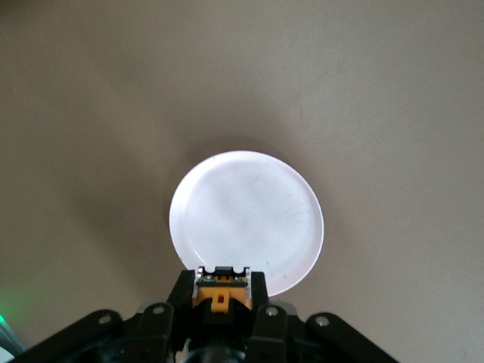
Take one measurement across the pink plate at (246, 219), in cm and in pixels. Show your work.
Real size ≈ 18.5 cm
Edge pixels: (174, 194), (322, 242)
Size in pixels = √((322 - 174)² + (242 - 194)²) = 156 px
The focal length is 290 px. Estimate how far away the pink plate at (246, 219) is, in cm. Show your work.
Distance = focal length × real size / size in pixels = 290 × 18.5 / 156 = 34.4 cm
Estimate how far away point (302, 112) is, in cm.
32.8
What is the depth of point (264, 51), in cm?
32.0
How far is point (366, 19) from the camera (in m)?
0.298
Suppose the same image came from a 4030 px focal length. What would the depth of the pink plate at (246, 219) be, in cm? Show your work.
Distance = focal length × real size / size in pixels = 4030 × 18.5 / 156 = 477.9 cm
